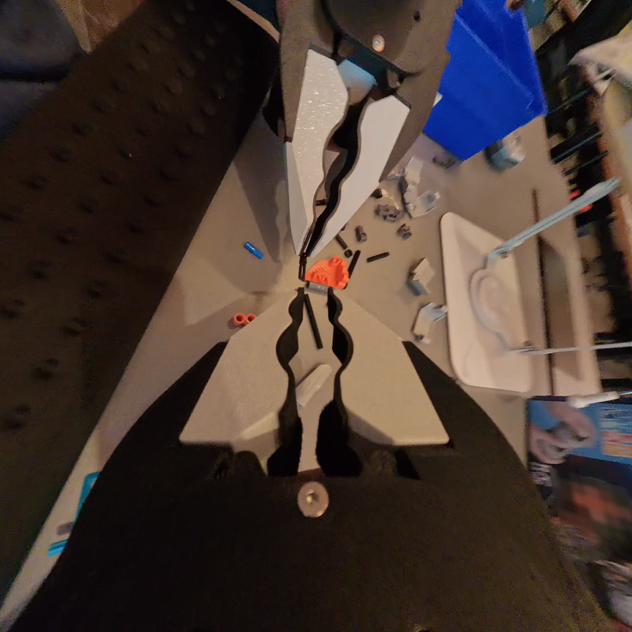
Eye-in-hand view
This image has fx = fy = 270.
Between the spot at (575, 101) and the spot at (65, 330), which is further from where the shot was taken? the spot at (575, 101)
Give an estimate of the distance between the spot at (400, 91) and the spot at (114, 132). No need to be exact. 17 centimetres
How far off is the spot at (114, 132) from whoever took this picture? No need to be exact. 16 centimetres
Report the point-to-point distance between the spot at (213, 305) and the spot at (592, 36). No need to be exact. 292 centimetres
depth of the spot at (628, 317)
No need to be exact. 134 centimetres
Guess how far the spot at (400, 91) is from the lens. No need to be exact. 15 centimetres
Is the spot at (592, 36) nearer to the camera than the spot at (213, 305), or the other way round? the spot at (213, 305)
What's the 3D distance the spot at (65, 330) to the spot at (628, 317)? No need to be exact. 209 centimetres
